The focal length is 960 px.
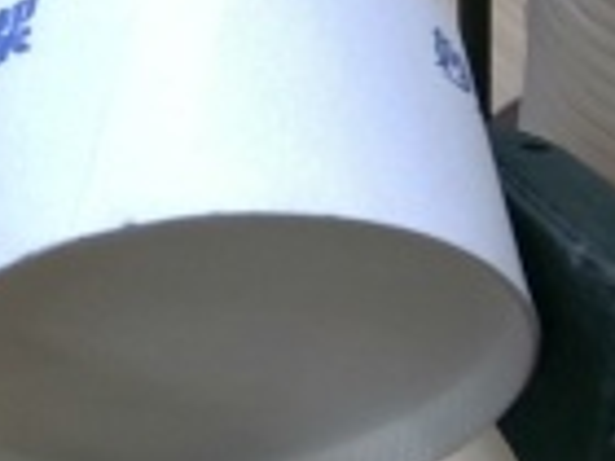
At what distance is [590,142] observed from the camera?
180 millimetres

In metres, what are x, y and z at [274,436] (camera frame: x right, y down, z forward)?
(-0.003, 0.017, 0.083)

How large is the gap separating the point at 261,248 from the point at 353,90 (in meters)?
0.012

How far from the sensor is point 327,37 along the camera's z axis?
6.4 centimetres

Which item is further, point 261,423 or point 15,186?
point 261,423

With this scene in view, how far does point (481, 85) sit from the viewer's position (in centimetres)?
21.0

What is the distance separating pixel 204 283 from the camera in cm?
6.2

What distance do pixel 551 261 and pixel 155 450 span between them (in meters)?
0.035

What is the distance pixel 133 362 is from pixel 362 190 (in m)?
0.021

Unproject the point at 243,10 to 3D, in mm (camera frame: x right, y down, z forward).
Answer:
(-4, -14, 63)

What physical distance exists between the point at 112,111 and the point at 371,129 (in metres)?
0.016

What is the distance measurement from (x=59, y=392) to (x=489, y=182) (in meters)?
0.035

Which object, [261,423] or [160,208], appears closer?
[160,208]

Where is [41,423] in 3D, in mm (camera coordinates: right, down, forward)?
(-21, 15, 74)

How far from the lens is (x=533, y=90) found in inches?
7.59

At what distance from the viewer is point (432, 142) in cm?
6.6

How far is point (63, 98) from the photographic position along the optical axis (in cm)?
5.9

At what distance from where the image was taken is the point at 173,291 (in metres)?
0.062

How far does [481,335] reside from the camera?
0.244 ft
